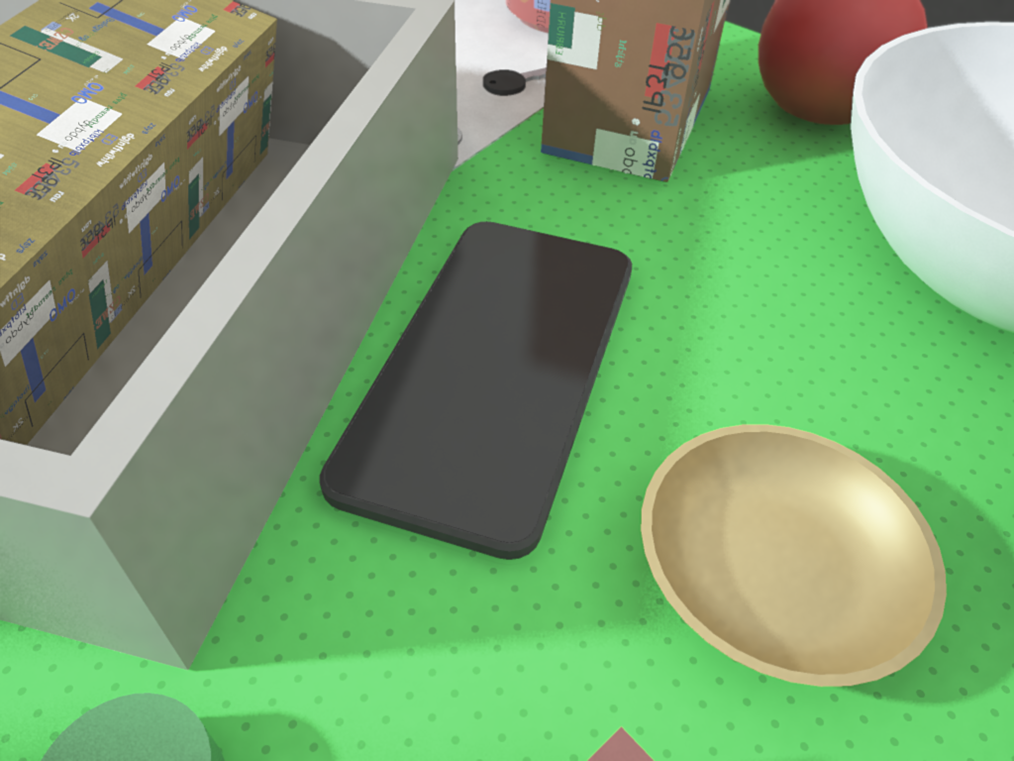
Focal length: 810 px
Input: Looking at this photo, what's the depth of pixel (x=710, y=622)?
[a] 39.5 centimeters [b] 22.3 centimeters
Output: [b]
Input: Need the camera-distance difference: the key at (x=509, y=80) minus the bowl at (x=793, y=555).
[a] 37.0 centimeters [b] 10.1 centimeters [c] 5.2 centimeters [d] 19.3 centimeters
Output: [d]
Input: Checking: how far is the key at (x=509, y=80) from the phone at (x=483, y=392)?
[a] 12.9 centimeters [b] 7.3 centimeters [c] 22.9 centimeters
Output: [c]
